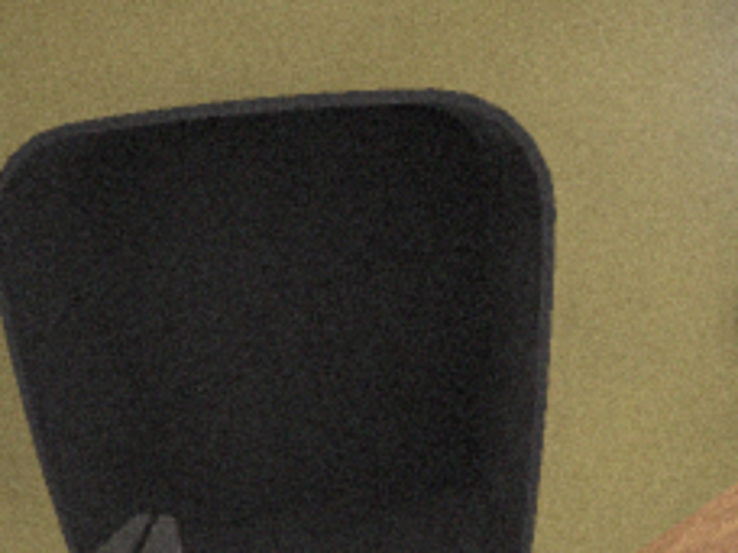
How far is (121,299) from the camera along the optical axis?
26.5 centimetres

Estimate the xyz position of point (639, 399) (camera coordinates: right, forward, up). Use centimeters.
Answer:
(12.7, 28.2, -5.5)

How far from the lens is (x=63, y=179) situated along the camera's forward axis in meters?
0.21

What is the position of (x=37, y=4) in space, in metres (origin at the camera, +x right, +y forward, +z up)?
(-0.137, 0.234, 0.119)

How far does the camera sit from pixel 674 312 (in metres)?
0.27

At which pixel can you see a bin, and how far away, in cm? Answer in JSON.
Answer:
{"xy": [292, 350], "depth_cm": 27.2}

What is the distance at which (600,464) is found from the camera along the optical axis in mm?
291

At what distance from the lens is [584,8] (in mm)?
238

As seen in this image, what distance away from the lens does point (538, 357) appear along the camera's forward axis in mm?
180

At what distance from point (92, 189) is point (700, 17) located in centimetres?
25.9

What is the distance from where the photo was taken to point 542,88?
0.25 metres

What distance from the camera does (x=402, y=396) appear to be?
277 mm
